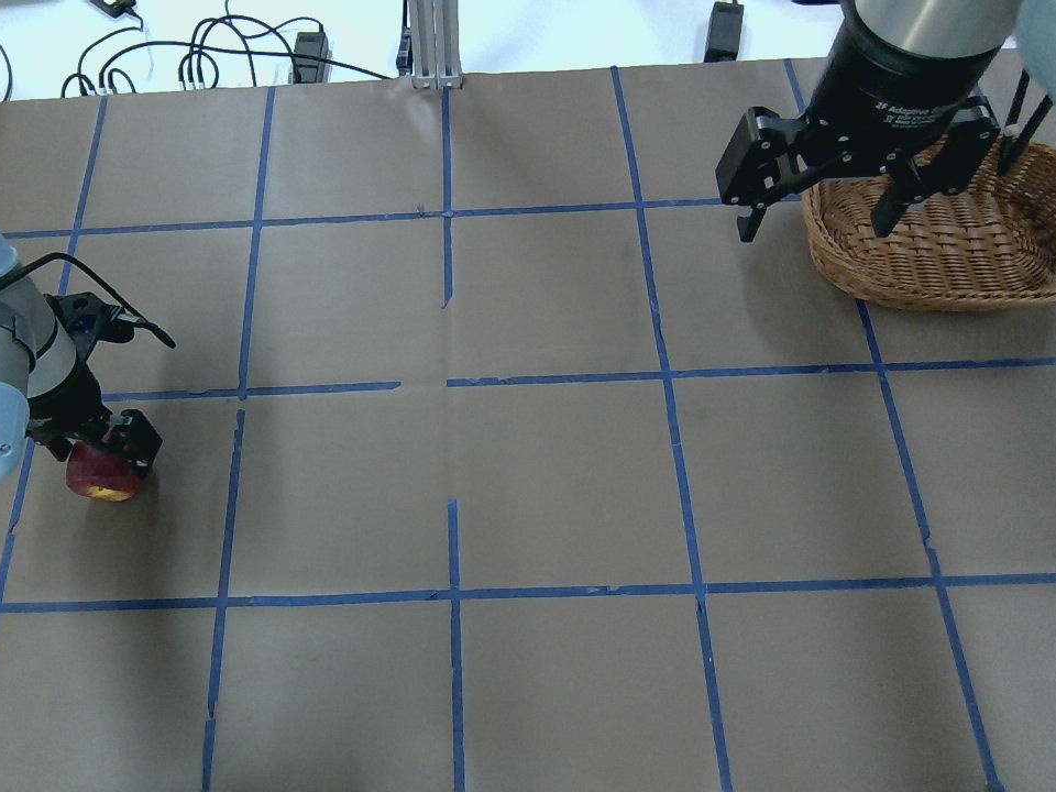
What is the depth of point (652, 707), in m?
0.732
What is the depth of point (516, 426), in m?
0.862
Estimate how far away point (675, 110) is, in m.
1.033
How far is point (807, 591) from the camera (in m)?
0.769
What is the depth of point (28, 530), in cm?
83.4
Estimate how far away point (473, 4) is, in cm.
124.6
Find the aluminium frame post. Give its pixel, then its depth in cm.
(435, 26), 97.4 cm
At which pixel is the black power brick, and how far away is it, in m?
(724, 36), 1.154 m
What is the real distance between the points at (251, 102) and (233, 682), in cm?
77.0
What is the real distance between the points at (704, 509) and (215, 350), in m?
0.583
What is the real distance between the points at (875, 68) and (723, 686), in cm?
56.7
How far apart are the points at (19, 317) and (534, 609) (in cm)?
53.3
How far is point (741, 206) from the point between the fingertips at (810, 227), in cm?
6.4
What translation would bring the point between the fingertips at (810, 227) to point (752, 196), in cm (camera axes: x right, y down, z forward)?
-5.8, -1.1, -4.3
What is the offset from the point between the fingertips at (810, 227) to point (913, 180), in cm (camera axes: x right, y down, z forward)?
3.0, -1.3, -6.8
